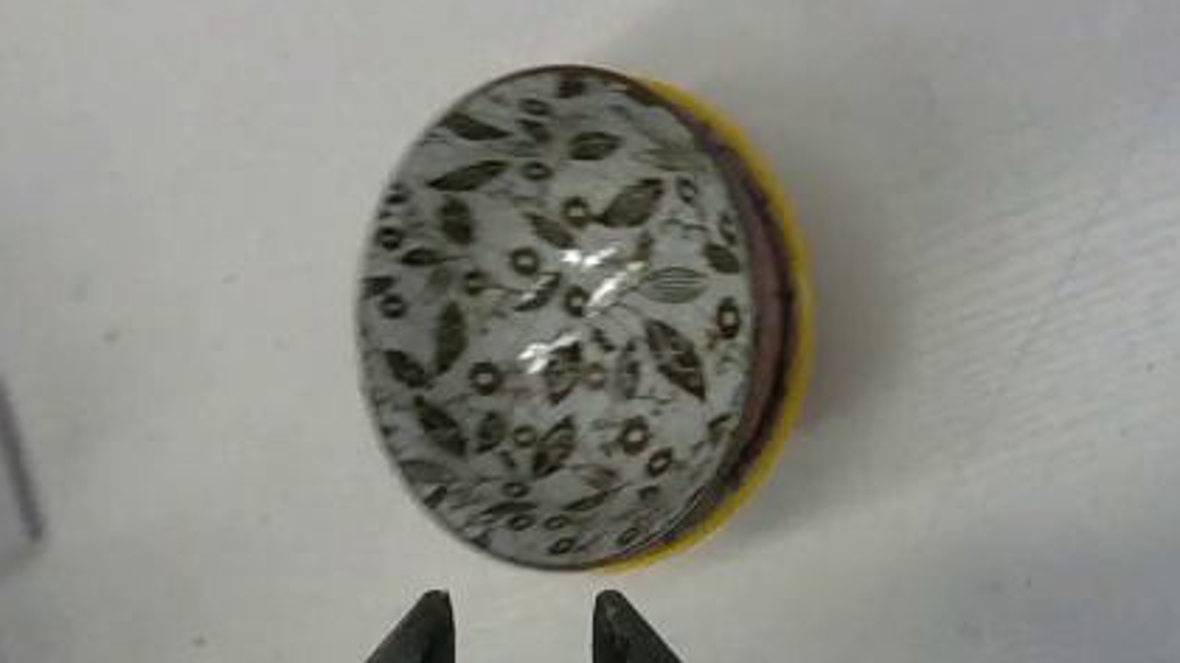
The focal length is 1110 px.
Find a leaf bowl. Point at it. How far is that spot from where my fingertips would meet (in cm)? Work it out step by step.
Where the fingertips would meet: at (525, 592), depth ≈ 14.9 cm
Leaf bowl: at (585, 307), depth ≈ 30.2 cm
Forward = object depth - fingertip depth = 30.2 - 14.9 = 15.3 cm
Right of the fingertips ≈ 1.5 cm
Down from the fingertips ≈ -5.9 cm
Distance = √(forward² + right² + down²) = √(15.3² + 1.5² + (-5.9)²) = 16.5 cm
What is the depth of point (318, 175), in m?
0.383
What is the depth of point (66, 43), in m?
0.453
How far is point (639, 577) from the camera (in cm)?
32.6
